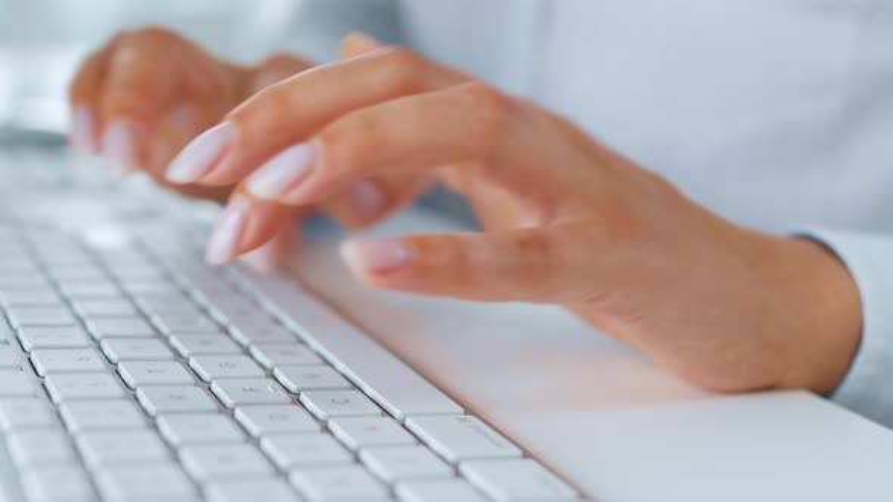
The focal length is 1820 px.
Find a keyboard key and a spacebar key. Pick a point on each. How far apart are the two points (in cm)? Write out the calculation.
Keyboard key: pixel (462, 437), depth ≈ 31.3 cm
Spacebar key: pixel (356, 354), depth ≈ 36.3 cm
Offset across the image ≈ 2.4 cm
Depth offset = 36.3 - 31.3 = 5.0 cm
Total distance = √(offset across the image² + depth offset²) = √(2.4² + 5.0²) = 5.5 cm
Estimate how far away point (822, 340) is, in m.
0.383
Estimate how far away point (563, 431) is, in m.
0.333
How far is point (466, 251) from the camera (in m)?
0.327
